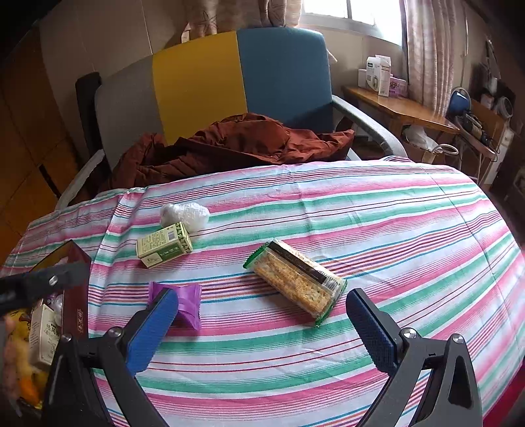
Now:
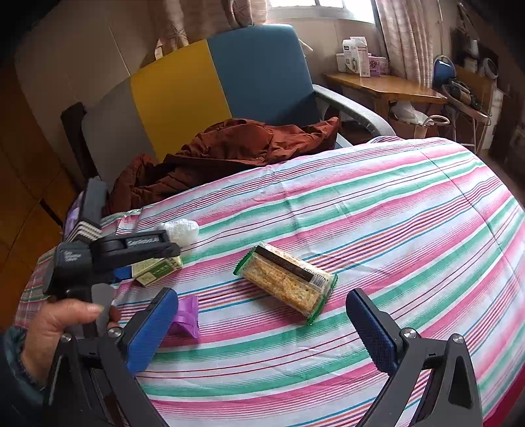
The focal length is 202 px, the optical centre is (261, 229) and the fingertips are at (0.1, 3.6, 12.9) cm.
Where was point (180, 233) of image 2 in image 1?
[189, 217]
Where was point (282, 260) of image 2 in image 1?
[296, 259]
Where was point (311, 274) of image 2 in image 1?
[324, 276]
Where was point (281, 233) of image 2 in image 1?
[293, 232]
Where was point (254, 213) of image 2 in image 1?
[268, 209]
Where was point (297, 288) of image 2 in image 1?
[309, 289]
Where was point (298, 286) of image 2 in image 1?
[310, 287]
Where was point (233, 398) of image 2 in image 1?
[230, 397]
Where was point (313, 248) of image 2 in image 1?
[325, 252]
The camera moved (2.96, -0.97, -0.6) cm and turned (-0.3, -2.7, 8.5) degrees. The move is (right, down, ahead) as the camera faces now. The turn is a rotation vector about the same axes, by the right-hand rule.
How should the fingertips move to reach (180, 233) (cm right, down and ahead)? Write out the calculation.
In image 1: (189, 217)
Lens distortion: too large to triangulate
Depth ≈ 26.8 cm
Right of the camera ≈ -11.4 cm
Down from the camera ≈ 0.5 cm
Offset = (right, down, depth) - fingertips = (-11.4, 0.5, 26.8) - (0.1, 3.6, 12.9) = (-11.5, -3.1, 13.9) cm
Between the fingers? no
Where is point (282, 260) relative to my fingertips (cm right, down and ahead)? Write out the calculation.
In image 1: (296, 259)
Lens distortion: small
Without the rotation = (296, 259) rotated by (0.3, 2.7, -8.5) degrees = (310, 252)
Parallax in x = 310 - 282 = 28 px
Pixels from centre = 310 - 261 = 49 px
Depth = (focal length × move right - pixels from centre × move ahead) / parallax = (202 × 2.96 - 49 × (-0.6)) / 28 = (597.92 - (-29.4)) / 28 = 627.32 / 28 = 22.4 cm
Right of the camera = (x - centre x) × depth / focal length = (282 - 261) × 22.4 / 202 = 2.3 cm
Down from the camera = (y - centre y) × depth / focal length = (260 - 229) × 22.4 / 202 = 3.4 cm
Offset = (right, down, depth) - fingertips = (2.3, 3.4, 22.4) - (0.1, 3.6, 12.9) = (2.2, -0.2, 9.5) cm
Between the fingers? no
